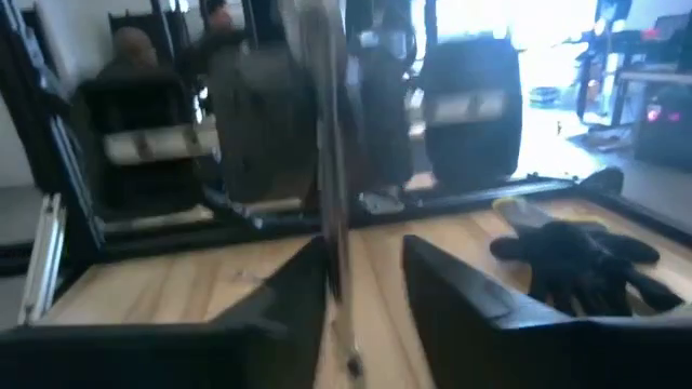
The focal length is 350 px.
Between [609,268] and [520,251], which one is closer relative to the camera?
[609,268]

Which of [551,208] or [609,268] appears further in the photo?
[551,208]

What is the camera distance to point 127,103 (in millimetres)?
145

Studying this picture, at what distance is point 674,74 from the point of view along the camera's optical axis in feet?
8.213

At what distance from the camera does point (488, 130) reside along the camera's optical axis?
6.34 inches

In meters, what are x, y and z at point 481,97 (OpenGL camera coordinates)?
(0.061, 0.041, -0.156)

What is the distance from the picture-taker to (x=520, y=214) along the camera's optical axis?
40.4 cm

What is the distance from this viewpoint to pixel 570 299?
0.322 metres

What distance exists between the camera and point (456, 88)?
0.156 metres

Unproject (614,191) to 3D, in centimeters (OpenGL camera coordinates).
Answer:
(39.3, -0.1, -50.8)

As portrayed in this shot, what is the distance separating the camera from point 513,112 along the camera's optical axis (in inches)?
6.18

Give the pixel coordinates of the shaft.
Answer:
(336, 216)

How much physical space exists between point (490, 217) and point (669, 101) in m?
3.223

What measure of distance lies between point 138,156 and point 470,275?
136mm

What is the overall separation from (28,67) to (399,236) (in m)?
0.484

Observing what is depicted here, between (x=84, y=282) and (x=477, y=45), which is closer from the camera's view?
(x=477, y=45)

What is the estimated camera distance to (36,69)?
401 millimetres
